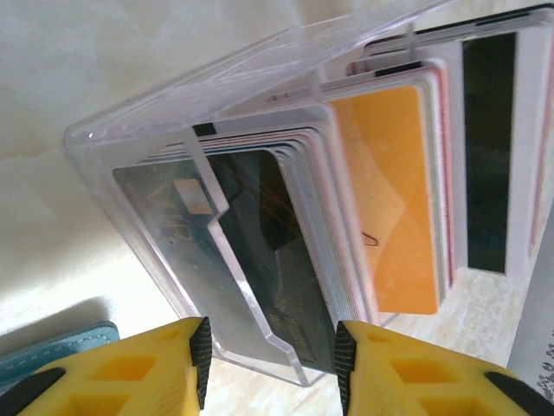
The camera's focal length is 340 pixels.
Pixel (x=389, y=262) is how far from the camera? 0.117 metres
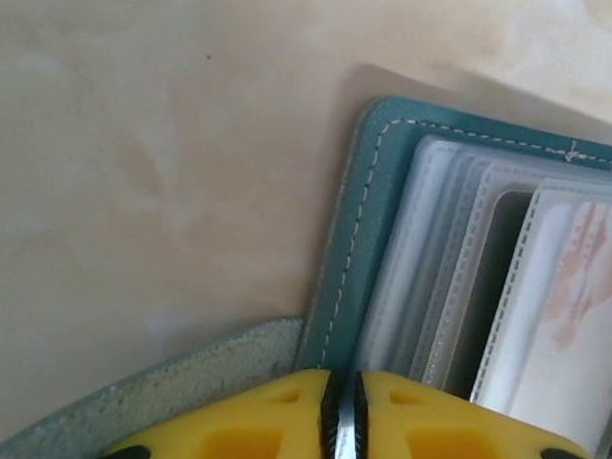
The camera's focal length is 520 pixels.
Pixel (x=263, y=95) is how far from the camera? 0.076 metres
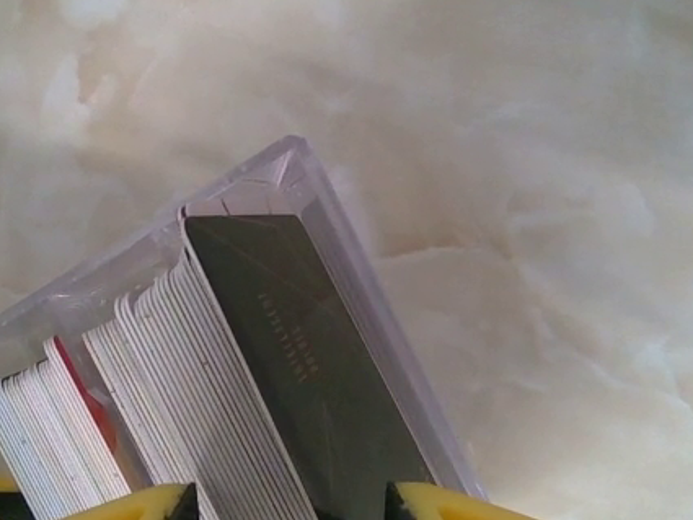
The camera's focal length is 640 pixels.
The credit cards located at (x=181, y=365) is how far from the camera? 0.106 metres
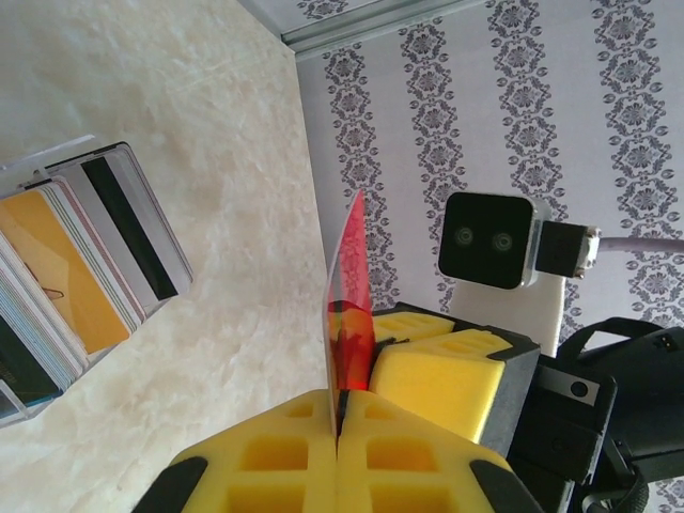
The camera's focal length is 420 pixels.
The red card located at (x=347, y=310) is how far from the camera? 0.093 metres
